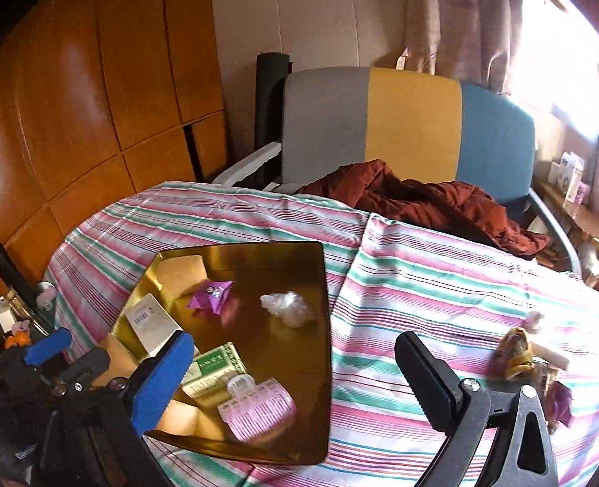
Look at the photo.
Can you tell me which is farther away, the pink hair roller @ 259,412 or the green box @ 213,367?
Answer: the green box
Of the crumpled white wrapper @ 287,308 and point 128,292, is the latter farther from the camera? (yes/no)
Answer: yes
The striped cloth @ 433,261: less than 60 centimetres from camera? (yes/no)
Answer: yes
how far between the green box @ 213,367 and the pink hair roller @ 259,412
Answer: 7.2 centimetres
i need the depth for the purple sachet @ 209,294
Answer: 30.5 centimetres
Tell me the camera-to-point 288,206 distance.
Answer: 52.2 centimetres
